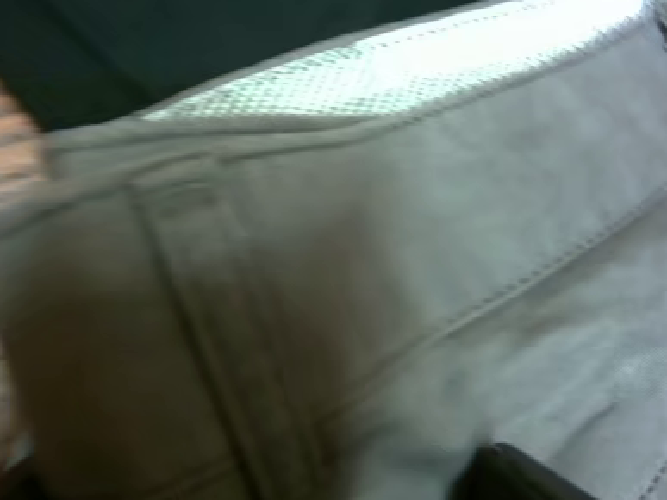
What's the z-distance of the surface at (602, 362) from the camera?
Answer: It's roughly 4.1 inches from the lens.
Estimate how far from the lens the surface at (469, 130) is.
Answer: Looks like 4.3 inches.
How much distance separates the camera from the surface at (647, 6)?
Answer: About 5.6 inches.
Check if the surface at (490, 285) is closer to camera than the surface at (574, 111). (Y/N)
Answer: Y
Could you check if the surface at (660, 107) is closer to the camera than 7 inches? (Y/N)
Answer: Y
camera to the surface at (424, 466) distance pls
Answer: It's 3.3 inches away.
